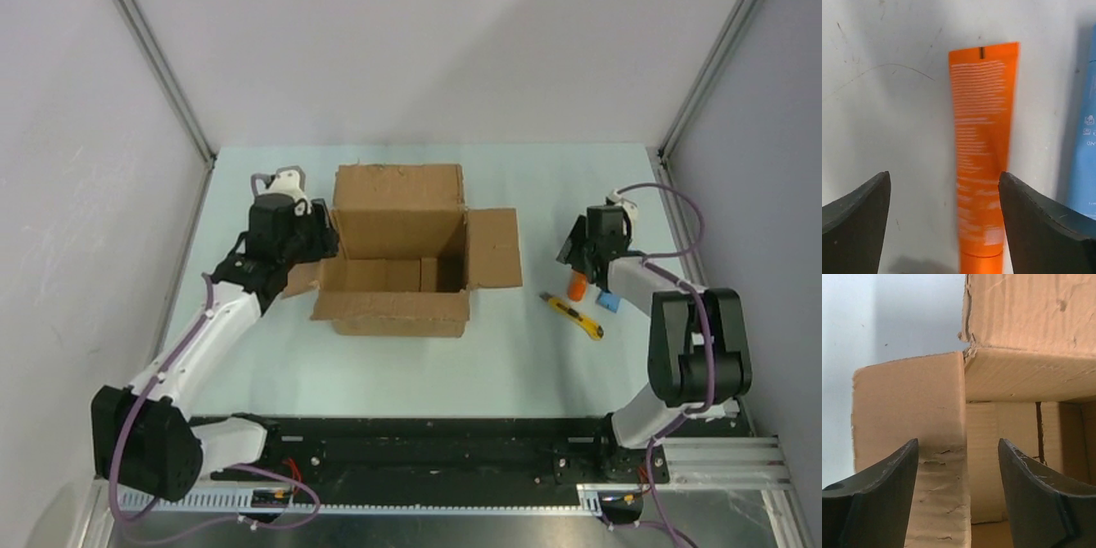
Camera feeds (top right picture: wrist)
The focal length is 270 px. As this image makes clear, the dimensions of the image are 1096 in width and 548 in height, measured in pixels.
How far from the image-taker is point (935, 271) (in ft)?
0.658

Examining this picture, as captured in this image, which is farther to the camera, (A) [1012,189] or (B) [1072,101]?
(B) [1072,101]

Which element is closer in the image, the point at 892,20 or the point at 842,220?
the point at 842,220

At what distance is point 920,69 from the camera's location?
7.66 inches

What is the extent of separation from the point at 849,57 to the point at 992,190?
14.2 centimetres

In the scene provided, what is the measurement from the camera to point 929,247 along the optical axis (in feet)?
0.658

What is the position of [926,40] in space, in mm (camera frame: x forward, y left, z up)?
(193, 24, 68)

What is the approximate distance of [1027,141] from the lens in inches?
7.36

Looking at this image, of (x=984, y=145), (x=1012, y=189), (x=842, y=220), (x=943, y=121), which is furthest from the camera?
(x=943, y=121)

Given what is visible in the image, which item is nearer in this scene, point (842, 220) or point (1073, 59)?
point (842, 220)

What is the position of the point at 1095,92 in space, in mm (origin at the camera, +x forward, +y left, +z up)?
(155, -75, 25)

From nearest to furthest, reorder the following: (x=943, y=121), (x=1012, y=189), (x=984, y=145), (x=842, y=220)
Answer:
(x=842, y=220)
(x=1012, y=189)
(x=984, y=145)
(x=943, y=121)

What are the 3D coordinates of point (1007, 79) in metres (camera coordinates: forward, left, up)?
(0.167, -0.028, 0.035)

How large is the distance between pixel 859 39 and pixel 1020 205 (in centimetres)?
16.7

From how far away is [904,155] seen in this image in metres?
0.199

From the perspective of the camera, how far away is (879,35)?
0.648 feet

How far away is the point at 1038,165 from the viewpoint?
186 millimetres

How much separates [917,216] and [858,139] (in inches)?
2.88

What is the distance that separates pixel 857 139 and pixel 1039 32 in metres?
0.149

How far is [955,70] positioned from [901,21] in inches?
2.37

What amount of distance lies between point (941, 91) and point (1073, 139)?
0.093m

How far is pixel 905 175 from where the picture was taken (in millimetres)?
200

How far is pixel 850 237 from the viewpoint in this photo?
0.087 m
